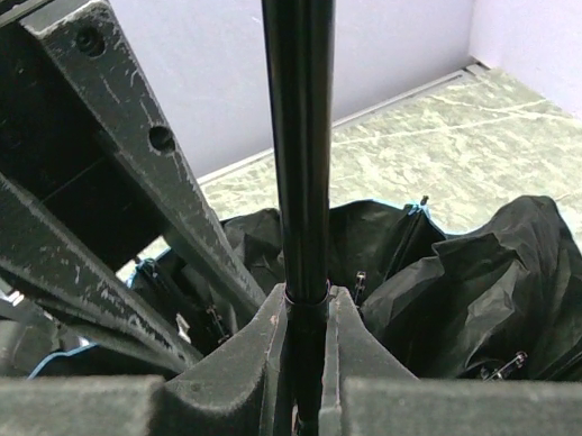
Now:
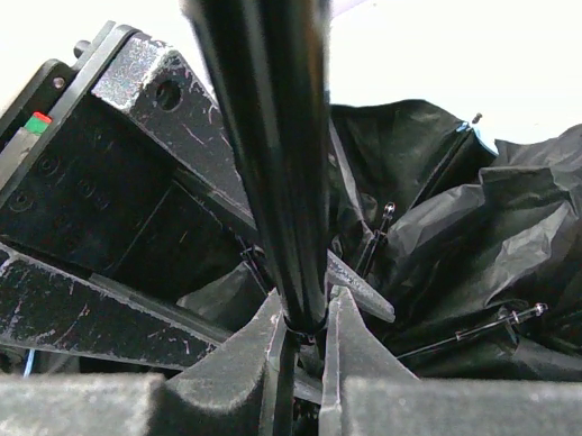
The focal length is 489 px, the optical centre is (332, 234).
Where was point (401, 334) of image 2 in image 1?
hidden
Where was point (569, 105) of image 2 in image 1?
hidden
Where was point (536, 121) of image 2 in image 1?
hidden
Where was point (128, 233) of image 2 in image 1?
moved
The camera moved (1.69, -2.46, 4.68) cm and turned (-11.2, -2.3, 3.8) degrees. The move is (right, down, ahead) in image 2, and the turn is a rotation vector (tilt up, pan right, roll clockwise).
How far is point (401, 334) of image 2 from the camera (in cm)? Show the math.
In image 1: hidden, so can't triangulate
Estimated depth: about 30.0 cm
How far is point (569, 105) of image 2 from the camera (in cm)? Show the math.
In image 1: hidden, so can't triangulate
Estimated depth: about 52.7 cm
